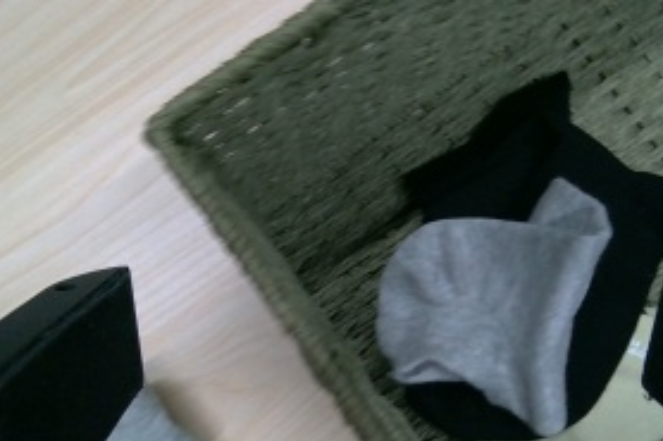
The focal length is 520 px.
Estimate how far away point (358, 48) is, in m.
0.17
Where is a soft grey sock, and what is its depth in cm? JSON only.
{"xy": [485, 277], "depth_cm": 19.8}
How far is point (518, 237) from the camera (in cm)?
19.2
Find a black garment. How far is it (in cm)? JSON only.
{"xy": [528, 148], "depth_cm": 23.4}
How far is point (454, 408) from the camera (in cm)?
20.5
